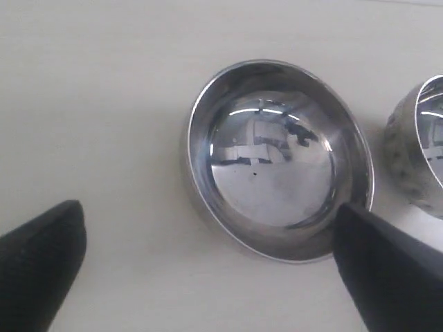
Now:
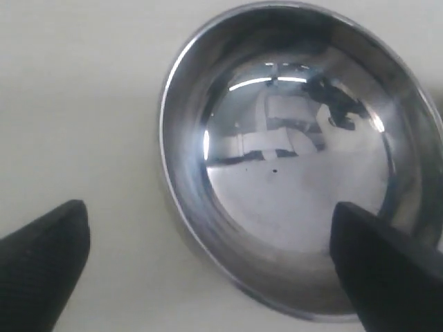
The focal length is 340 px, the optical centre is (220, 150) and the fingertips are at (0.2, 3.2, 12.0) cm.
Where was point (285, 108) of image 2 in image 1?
[266, 130]
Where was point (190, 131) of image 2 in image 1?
[202, 140]
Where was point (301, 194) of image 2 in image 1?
[273, 189]
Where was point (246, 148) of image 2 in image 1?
[239, 155]
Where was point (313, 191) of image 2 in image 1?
[281, 188]
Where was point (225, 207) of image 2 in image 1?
[222, 194]
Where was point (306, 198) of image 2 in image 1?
[277, 192]
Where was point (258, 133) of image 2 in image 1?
[247, 146]
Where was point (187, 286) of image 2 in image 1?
[193, 247]
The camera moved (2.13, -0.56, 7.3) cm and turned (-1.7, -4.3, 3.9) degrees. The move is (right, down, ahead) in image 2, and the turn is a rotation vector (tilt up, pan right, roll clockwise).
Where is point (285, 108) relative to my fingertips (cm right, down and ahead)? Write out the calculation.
Match in image 1: (266, 130)
Lens distortion: small
Corrected for the turn = (266, 130) rotated by (1.7, 4.3, -3.9) degrees = (291, 116)
Disparity in y = 116 - 108 = 8 px, too small to triangulate
Depth ≈ 21.2 cm
Right of the camera = (x - centre x) * depth / focal length = (285 - 220) * 21.2 / 340 = 4.1 cm
Down from the camera = (y - centre y) * depth / focal length = (108 - 150) * 21.2 / 340 = -2.6 cm
Offset = (right, down, depth) - fingertips = (4.1, -2.6, 21.2) - (0.2, 3.2, 12.0) = (3.9, -5.8, 9.2) cm
Would the fingertips close on that exact spot? no
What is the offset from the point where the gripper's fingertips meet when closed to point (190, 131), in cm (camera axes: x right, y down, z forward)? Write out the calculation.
Match in image 1: (202, 140)
Lens distortion: small
Corrected for the turn = (202, 140) rotated by (1.7, 4.3, -3.9) degrees = (227, 130)
Disparity in x = 227 - 190 = 37 px
Pixels from centre = 227 - 220 = 7 px
Depth = (focal length * move right - pixels from centre * move ahead) / disparity = (340 * 2.13 - 7 * 7.3) / 37 = (724.2 - 51.1) / 37 = 673.1 / 37 = 18.2 cm
Right of the camera = (x - centre x) * depth / focal length = (190 - 220) * 18.2 / 340 = -1.6 cm
Down from the camera = (y - centre y) * depth / focal length = (131 - 150) * 18.2 / 340 = -1.0 cm
Offset = (right, down, depth) - fingertips = (-1.6, -1.0, 18.2) - (0.2, 3.2, 12.0) = (-1.8, -4.2, 6.2) cm
Would the fingertips close on that exact spot? no
